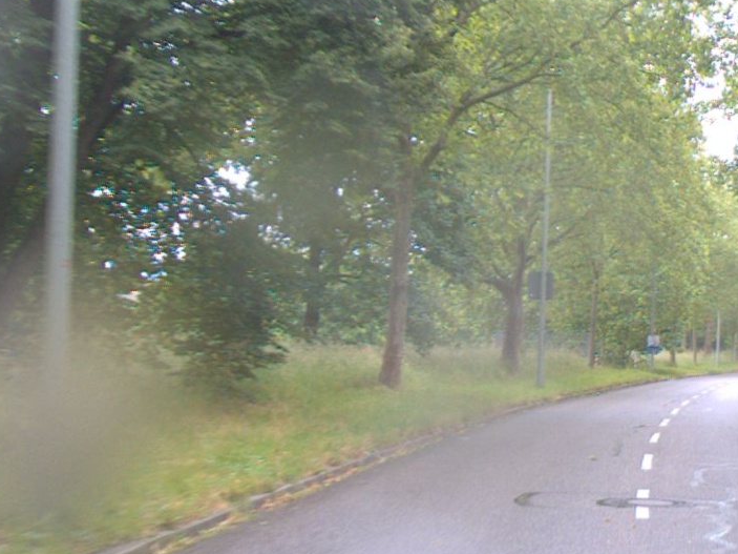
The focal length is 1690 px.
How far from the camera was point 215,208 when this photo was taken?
27778 millimetres

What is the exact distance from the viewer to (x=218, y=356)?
28.0 m

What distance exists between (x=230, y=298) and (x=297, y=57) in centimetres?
456

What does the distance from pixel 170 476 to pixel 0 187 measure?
11829mm

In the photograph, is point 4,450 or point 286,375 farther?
point 286,375

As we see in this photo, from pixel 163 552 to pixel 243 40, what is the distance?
579 inches

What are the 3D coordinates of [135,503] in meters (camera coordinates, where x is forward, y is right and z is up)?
(12.97, -1.73, -1.61)

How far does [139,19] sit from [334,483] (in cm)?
776

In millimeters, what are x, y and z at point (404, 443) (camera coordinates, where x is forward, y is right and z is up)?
(23675, 506, -2207)

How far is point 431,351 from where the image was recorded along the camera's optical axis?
50144mm

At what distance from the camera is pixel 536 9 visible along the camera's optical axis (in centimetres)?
3283

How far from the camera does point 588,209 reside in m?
70.9

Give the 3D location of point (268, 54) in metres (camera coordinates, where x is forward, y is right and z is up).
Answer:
(22.31, -1.27, 2.73)

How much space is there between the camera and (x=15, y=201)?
2531cm

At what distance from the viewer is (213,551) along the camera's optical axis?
12.1 metres

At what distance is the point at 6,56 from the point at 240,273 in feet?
20.0

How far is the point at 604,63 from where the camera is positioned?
3541cm

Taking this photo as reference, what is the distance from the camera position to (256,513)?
1491 cm

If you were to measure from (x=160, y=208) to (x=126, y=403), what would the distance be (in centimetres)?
824
